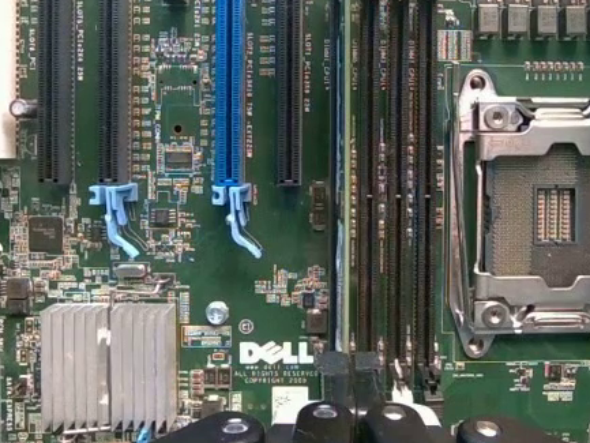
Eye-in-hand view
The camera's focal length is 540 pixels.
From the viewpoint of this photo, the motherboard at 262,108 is 19 centimetres away.
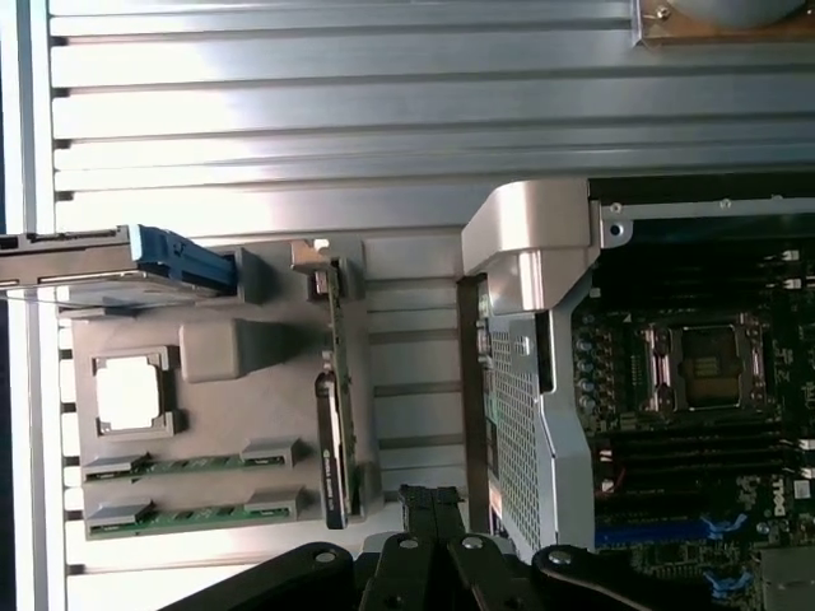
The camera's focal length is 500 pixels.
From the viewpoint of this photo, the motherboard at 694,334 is 36 centimetres away.
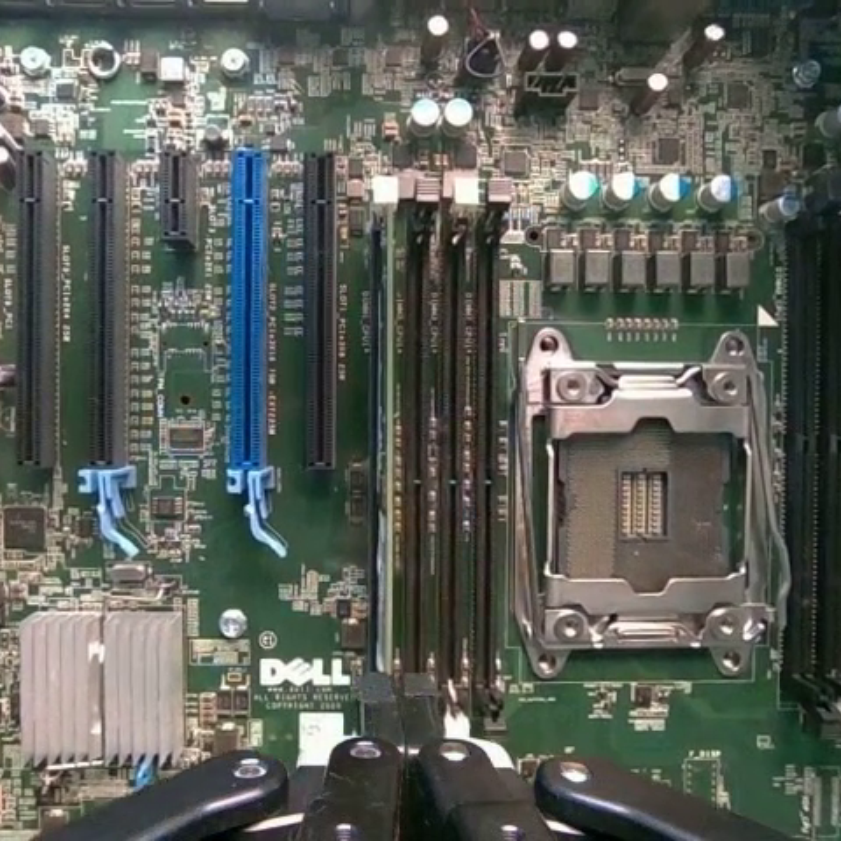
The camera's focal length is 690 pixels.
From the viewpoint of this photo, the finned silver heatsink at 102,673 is 20 centimetres away.
